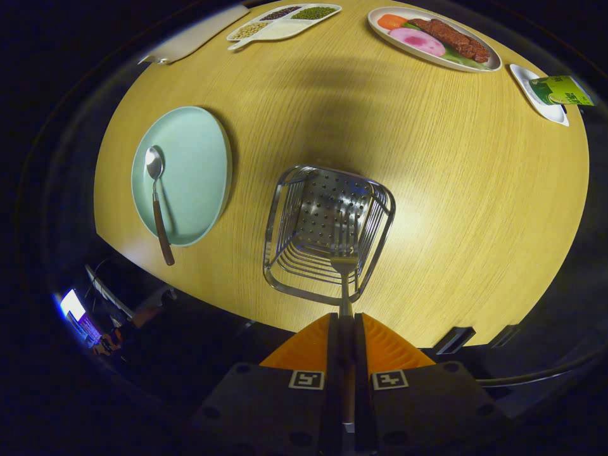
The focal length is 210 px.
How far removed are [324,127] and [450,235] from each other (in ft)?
0.667

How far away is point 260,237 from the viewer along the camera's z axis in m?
0.256

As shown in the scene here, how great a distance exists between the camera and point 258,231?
25.5cm

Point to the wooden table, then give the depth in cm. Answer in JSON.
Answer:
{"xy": [445, 190], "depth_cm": 18.6}

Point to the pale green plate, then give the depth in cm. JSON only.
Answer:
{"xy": [198, 164], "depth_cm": 24.1}

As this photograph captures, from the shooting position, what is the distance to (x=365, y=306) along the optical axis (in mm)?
254

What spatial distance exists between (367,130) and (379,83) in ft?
0.243

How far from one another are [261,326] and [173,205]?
0.866ft

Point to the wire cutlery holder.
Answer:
(293, 209)

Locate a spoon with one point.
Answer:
(156, 196)

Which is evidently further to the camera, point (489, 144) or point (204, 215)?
point (204, 215)

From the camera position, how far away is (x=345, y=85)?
0.585 feet

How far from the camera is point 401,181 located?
197 mm

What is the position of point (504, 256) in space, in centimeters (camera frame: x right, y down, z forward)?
(27.0, 4.3, 18.3)

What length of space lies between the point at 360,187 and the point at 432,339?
310 millimetres

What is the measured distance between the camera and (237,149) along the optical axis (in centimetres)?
23.0

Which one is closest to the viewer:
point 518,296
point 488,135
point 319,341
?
point 319,341

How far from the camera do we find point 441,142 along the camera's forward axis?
0.171 metres

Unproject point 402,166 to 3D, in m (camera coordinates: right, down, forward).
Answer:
(0.100, -0.076, 0.192)

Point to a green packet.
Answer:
[550, 95]

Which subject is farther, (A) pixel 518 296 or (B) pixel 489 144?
(A) pixel 518 296

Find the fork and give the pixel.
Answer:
(344, 266)

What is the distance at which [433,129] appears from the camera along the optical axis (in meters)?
0.169
